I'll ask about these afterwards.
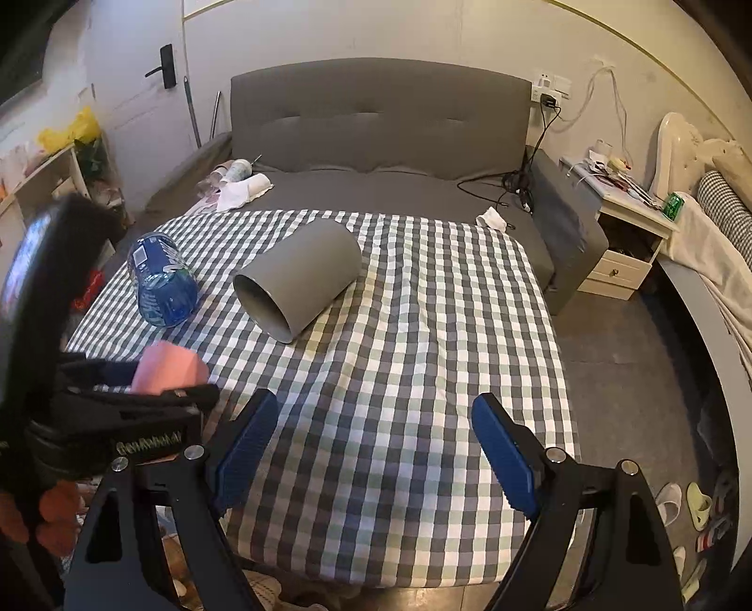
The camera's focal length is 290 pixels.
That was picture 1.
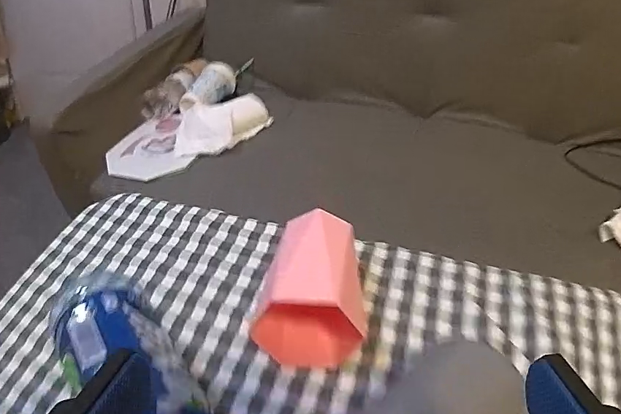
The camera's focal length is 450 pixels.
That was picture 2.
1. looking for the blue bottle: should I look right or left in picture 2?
left
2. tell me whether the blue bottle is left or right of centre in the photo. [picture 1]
left
